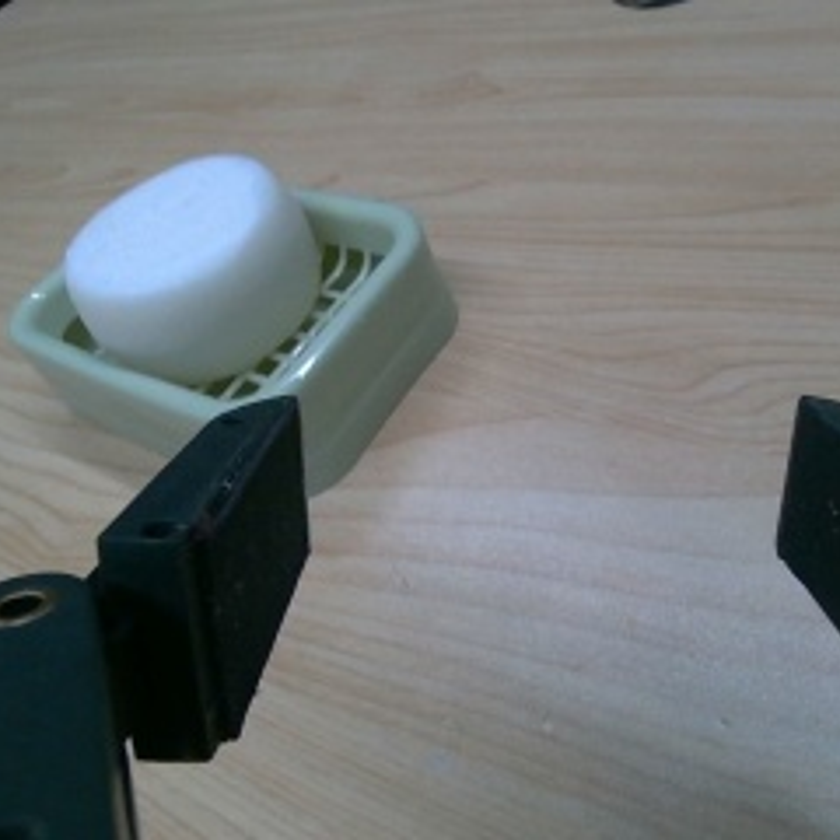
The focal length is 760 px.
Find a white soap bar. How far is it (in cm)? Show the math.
Location: (190, 257)
Edge pixels: (99, 339), (300, 205)
Span in pixels = √((300 - 99)² + (339 - 205)²) = 242 px
Real span ≈ 6.3 cm
Depth = focal length × real span / span in pixels = 760 × 6.3 / 242 = 19.8 cm
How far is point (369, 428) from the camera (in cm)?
20.3
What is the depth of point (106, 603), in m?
0.069
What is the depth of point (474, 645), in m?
0.162
